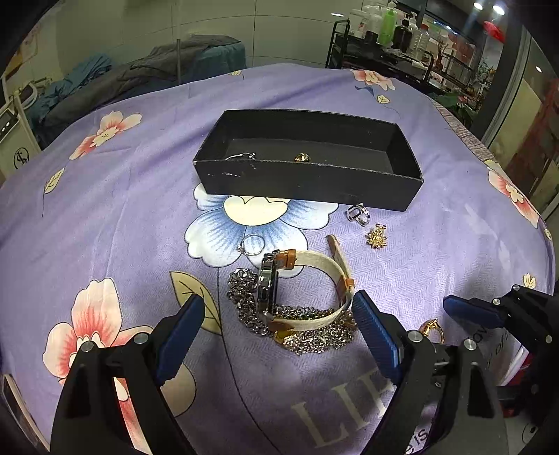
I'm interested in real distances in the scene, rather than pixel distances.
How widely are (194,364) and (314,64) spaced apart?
1452mm

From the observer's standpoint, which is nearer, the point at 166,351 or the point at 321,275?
the point at 166,351

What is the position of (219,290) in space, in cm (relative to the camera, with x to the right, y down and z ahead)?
(-4.3, 4.0, 14.7)

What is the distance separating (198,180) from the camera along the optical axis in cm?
20.9

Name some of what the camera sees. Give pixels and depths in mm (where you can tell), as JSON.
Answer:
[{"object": "purple flowered cloth", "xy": [105, 196], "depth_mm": 178}, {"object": "watch", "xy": [280, 280]}, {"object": "black box", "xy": [307, 182], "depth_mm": 171}, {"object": "chain", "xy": [307, 333]}]

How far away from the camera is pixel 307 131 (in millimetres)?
223

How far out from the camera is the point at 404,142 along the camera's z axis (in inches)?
6.97

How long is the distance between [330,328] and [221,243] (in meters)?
0.105

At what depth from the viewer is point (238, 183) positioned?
0.182 m

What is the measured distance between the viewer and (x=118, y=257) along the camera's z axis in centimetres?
15.8

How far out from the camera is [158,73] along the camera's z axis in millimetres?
544

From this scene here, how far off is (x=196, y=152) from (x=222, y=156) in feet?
0.126

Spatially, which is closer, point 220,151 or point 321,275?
point 321,275

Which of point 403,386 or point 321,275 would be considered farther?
point 321,275

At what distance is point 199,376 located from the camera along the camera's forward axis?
11.1 cm

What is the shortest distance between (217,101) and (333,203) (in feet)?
0.826

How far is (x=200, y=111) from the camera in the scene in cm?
26.8

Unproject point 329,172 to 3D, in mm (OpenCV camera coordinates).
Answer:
(39, -49, 158)
